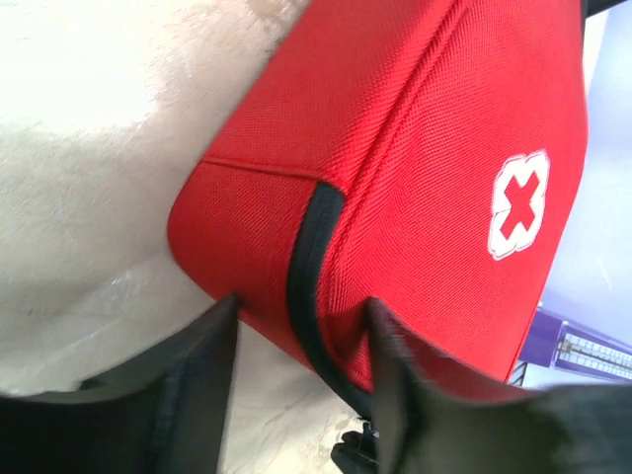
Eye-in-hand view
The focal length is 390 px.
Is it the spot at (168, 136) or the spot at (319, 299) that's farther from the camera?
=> spot at (168, 136)
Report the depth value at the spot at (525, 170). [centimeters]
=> 20.7
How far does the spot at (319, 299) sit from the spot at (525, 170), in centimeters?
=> 15.1
